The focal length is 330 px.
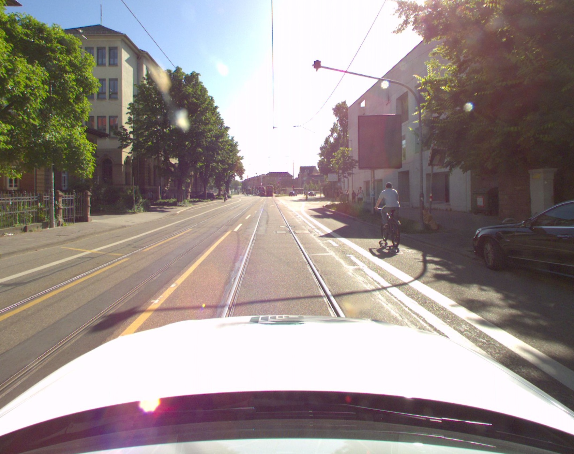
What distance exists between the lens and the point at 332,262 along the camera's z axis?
7.33m

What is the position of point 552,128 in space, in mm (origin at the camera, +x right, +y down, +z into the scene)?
(7460, -2767, 9433)

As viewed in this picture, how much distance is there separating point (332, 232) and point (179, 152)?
25.5 m

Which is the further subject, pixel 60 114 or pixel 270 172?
pixel 270 172

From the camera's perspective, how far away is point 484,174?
1689cm

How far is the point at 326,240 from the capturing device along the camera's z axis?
1070 centimetres

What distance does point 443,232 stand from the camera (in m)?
12.2

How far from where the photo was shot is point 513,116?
35.8 feet

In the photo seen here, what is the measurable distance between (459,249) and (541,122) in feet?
15.0

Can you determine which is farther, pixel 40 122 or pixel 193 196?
pixel 193 196

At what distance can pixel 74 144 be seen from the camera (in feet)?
40.2

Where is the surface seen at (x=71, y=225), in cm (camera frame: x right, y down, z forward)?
(-1058, -6, 1577)

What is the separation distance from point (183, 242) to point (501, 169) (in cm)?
1246

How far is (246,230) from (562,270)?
33.1 ft

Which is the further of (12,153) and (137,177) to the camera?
(137,177)

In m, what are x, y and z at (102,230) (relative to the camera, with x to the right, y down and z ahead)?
(-8.39, 0.15, 14.67)

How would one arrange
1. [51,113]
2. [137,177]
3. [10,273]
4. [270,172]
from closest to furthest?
[10,273] < [51,113] < [137,177] < [270,172]

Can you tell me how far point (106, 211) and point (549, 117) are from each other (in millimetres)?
25891

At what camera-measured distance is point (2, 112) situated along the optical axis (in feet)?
35.5

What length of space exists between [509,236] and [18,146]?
14.6m

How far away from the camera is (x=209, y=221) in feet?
57.8

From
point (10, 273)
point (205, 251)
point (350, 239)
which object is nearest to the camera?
point (10, 273)

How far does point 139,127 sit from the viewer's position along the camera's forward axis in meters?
34.0
